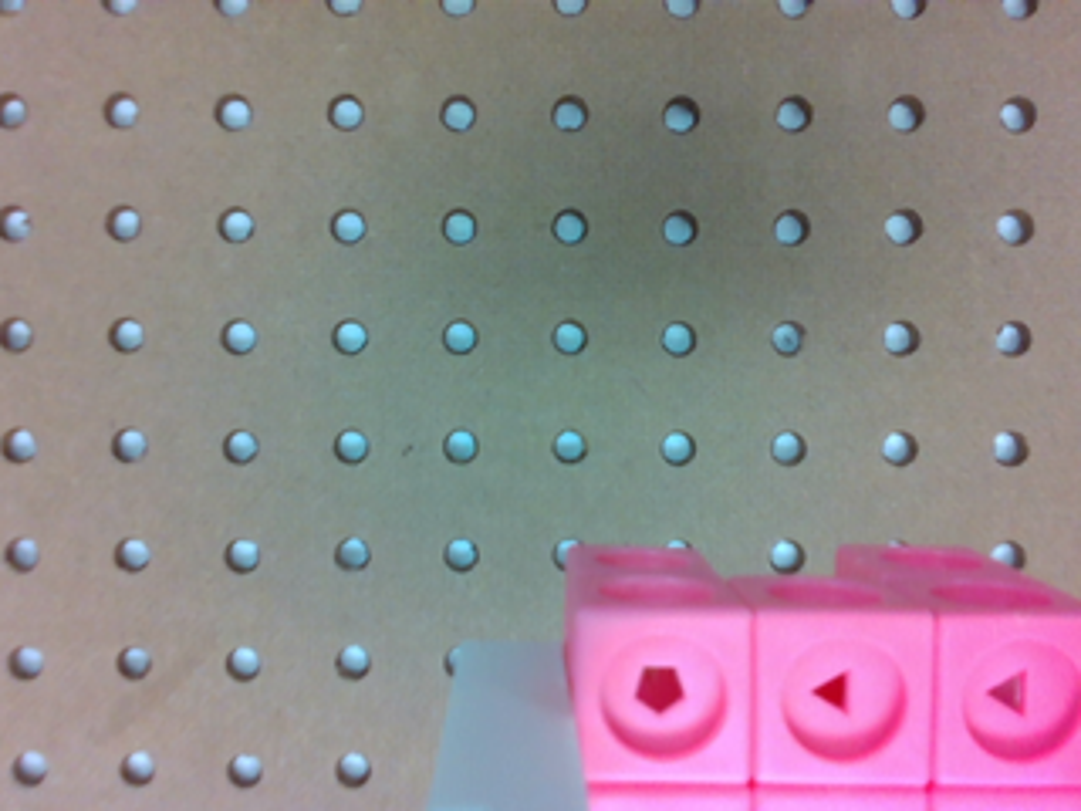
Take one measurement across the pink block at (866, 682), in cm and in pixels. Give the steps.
Real size ≈ 1.8 cm
Edges: (758, 682), (930, 682)
Size in the image = 930 - 758 = 172 px
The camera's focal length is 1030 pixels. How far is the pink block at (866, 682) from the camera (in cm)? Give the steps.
Depth = focal length · real size / size in the image = 1030 · 1.8 / 172 = 10.8 cm
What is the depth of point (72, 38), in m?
0.23
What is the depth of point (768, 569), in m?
0.24
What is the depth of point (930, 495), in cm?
24.0
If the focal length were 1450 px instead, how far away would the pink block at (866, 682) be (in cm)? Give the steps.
Depth = focal length · real size / size in the image = 1450 · 1.8 / 172 = 15.2 cm
